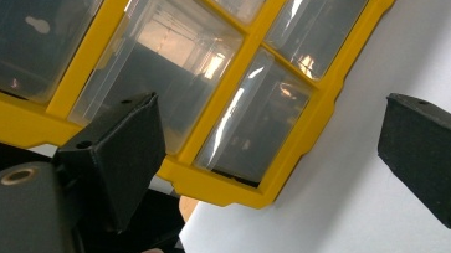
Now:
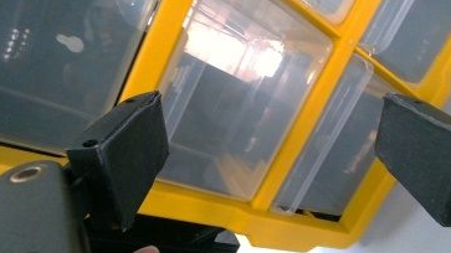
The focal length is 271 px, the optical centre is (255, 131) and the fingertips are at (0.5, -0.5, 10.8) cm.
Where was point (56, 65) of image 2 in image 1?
[22, 40]
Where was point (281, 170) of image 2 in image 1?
[201, 133]
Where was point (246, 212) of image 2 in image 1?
[172, 162]
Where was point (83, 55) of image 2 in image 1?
[48, 35]
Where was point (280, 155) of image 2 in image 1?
[201, 121]
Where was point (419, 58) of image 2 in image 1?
[318, 59]
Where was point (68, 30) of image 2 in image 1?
[38, 14]
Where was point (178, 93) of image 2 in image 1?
[117, 57]
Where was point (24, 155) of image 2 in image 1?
out of view
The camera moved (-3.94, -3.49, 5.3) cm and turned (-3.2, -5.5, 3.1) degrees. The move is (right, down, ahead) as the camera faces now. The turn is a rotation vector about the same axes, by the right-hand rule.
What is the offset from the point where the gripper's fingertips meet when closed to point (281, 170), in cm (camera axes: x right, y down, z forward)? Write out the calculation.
In image 1: (201, 133)
Lens distortion: small
With the camera's turn undone = (201, 133) rotated by (3.2, 5.5, -3.1) degrees = (227, 120)
Disparity in x = 227 − 281 = -54 px
Pixels from centre = 227 − 255 = -28 px
Depth = (focal length × move right − pixels from centre × move ahead) / disparity = (271 × (-3.94) − (-28) × 5.3) / (-54) = (-1067.74 − (-148.4)) / (-54) = -919.34 / (-54) = 17.0 cm
Right of the camera = (x − centre x) × depth / focal length = (281 − 255) × 17.0 / 271 = 1.6 cm
Down from the camera = (y − centre y) × depth / focal length = (170 − 131) × 17.0 / 271 = 2.4 cm
From the fingertips = (right, down, depth) − fingertips = (1.6, 2.4, 17.0) − (0.5, -0.5, 10.8) = (1.1, 2.9, 6.2) cm
Between the fingers? no
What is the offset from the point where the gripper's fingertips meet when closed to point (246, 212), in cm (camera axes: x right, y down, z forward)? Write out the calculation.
In image 1: (172, 162)
Lens distortion: small
With the camera's turn undone = (172, 162) rotated by (3.2, 5.5, -3.1) degrees = (201, 150)
Disparity in y = 150 − 212 = -62 px
Pixels from centre = 150 − 131 = 19 px
Depth = (focal length × move down − pixels from centre × move ahead) / disparity = (271 × (-3.49) − 19 × 5.3) / (-62) = (-945.79 − 100.7) / (-62) = -1046.49 / (-62) = 16.9 cm
Right of the camera = (x − centre x) × depth / focal length = (246 − 255) × 16.9 / 271 = -0.6 cm
Down from the camera = (y − centre y) × depth / focal length = (212 − 131) × 16.9 / 271 = 5.1 cm
From the fingertips = (right, down, depth) − fingertips = (-0.6, 5.1, 16.9) − (0.5, -0.5, 10.8) = (-1.1, 5.6, 6.1) cm
Between the fingers? no
